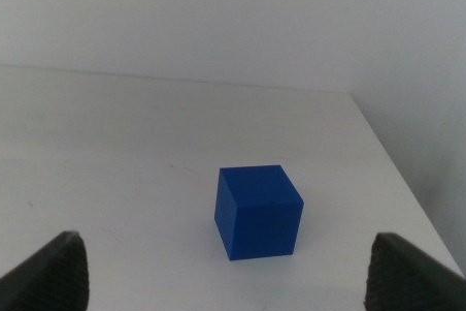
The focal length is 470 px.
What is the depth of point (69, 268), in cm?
10.1
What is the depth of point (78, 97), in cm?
55.8
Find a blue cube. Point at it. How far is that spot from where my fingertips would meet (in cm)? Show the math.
Where the fingertips would meet: pixel (232, 262), depth ≈ 11.9 cm
Blue cube: pixel (258, 212), depth ≈ 32.9 cm
Ahead = object depth - fingertip depth = 32.9 - 11.9 = 21.0 cm
Right of the fingertips ≈ 3.0 cm
Down from the fingertips ≈ 2.1 cm
Straight-line distance = √(ahead² + right² + down²) = √(21.0² + 3.0² + 2.1²) = 21.3 cm
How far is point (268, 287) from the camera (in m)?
0.330
